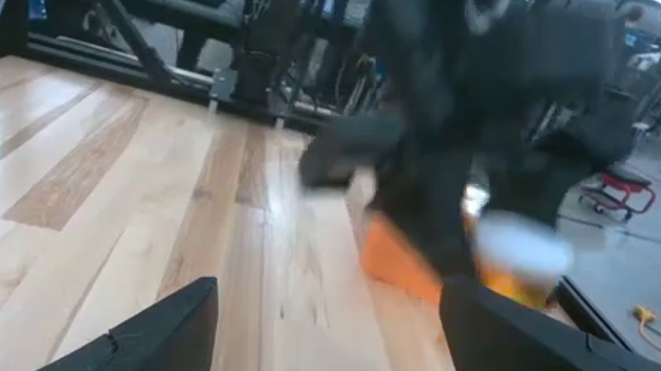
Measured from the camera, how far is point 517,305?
3.45 inches

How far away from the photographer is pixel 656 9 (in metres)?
4.51

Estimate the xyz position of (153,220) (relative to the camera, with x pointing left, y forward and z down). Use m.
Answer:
(0.160, 0.400, 0.031)

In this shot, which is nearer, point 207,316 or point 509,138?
point 207,316

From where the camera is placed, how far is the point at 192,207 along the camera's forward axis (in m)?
0.44

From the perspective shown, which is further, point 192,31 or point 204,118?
point 192,31

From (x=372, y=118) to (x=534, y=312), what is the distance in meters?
0.14

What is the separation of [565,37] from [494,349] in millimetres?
176

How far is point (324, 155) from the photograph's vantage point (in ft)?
0.71

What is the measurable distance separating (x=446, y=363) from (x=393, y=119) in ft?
0.75

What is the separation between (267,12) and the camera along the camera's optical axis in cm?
65.8

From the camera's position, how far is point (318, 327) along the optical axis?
0.35 metres

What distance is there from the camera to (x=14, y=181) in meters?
0.38

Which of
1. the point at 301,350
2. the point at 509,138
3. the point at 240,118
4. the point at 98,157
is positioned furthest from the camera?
the point at 240,118

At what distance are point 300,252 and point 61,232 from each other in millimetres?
206

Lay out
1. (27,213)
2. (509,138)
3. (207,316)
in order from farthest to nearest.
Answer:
(27,213), (509,138), (207,316)

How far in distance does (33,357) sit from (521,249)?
27.5cm

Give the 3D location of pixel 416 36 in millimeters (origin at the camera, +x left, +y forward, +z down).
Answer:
(-44, 253, -78)

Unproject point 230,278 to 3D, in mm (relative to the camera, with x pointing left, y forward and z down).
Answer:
(82, 364, 75)

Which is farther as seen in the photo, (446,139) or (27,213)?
(27,213)

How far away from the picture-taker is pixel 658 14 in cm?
452.7

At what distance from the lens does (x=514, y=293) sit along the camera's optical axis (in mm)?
247

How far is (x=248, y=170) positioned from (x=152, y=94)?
0.25m
